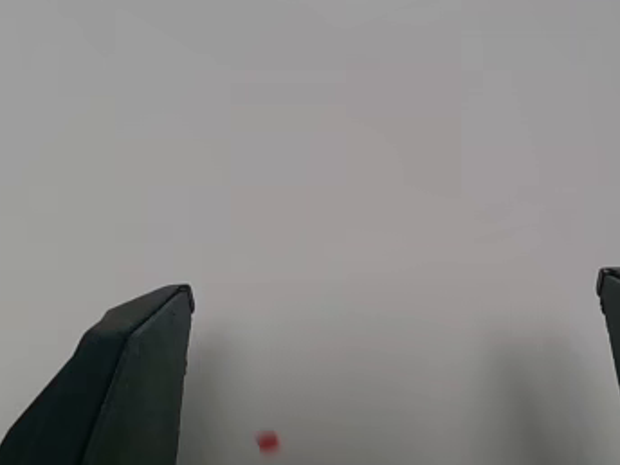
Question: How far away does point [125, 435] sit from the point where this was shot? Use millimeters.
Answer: Point [125, 435] sits about 89 mm away.

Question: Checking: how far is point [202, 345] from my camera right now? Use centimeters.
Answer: I'd estimate 16.0 cm.

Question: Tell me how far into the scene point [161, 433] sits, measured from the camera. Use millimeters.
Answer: Its depth is about 104 mm.

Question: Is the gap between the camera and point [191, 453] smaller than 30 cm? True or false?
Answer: True

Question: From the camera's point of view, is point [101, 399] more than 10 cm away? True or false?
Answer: False

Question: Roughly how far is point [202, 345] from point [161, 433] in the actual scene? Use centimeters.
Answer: Estimated: 5.7 cm.

